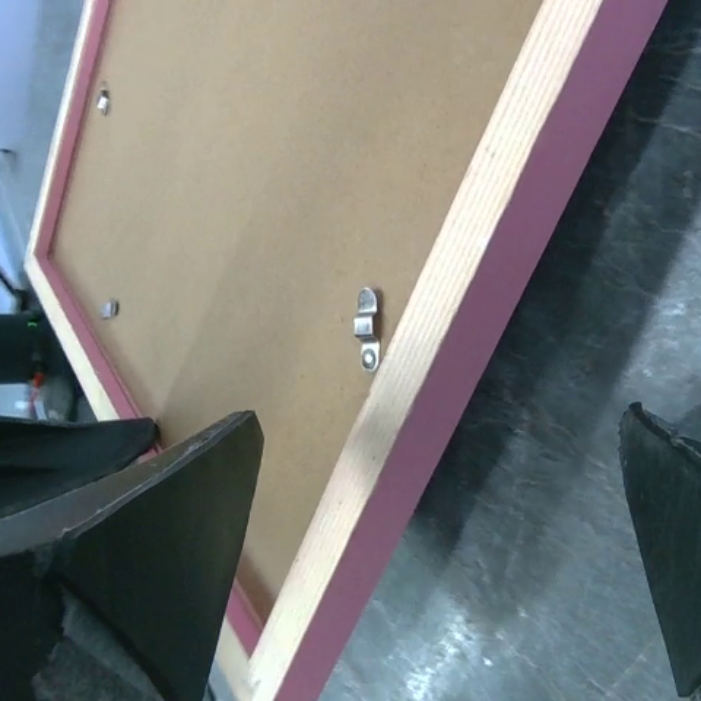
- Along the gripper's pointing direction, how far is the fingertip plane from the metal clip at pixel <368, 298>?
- Something like 4.9 centimetres.
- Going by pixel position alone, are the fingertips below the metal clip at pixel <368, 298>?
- Yes.
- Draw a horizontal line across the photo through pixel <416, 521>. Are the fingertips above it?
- Yes.
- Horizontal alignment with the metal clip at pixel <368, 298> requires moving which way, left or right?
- My answer: left.
